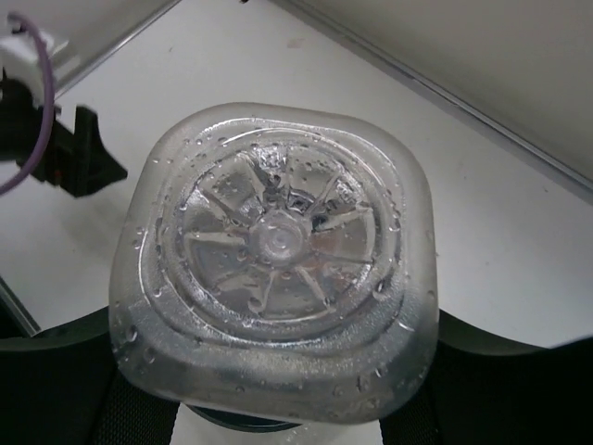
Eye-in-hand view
Input: Which is nearest the camera out of the point at (99,369) and the point at (478,148)?
Output: point at (99,369)
Input: Checking: how far is the point at (109,360) from the point at (99,369), in centimetres?
Output: 0.4
Input: how far past the point at (87,349) is the point at (564,322), depth-wise
[centimetres]
Output: 42.8
Input: Checking: how far is the point at (447,247) from my camera right now, in centimetres?
Output: 54.0
Input: What's the z-distance of the point at (109,360) from the camera, in centimetres?
Output: 7.5
Input: Range to the point at (412,27), in centimetres?
Output: 59.1
